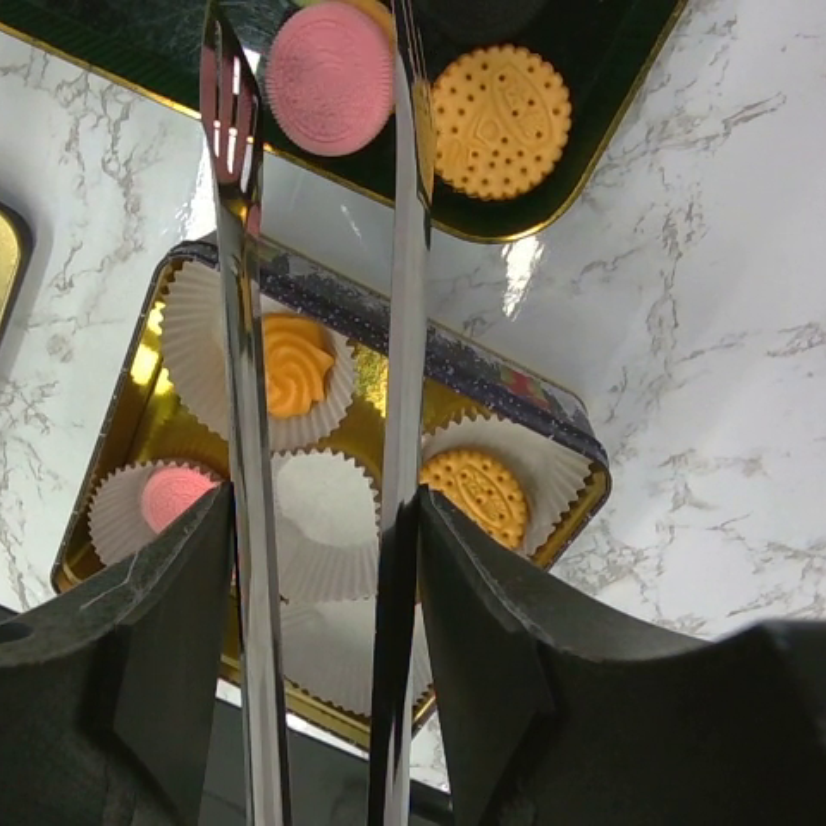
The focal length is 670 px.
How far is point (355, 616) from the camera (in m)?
0.306
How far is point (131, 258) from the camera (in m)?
0.278
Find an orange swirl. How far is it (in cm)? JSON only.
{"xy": [296, 362], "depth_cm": 25.8}
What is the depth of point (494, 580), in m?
0.093
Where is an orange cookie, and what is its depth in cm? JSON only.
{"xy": [499, 98], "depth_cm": 21.6}
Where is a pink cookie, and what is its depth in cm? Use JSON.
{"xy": [171, 491], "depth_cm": 30.5}
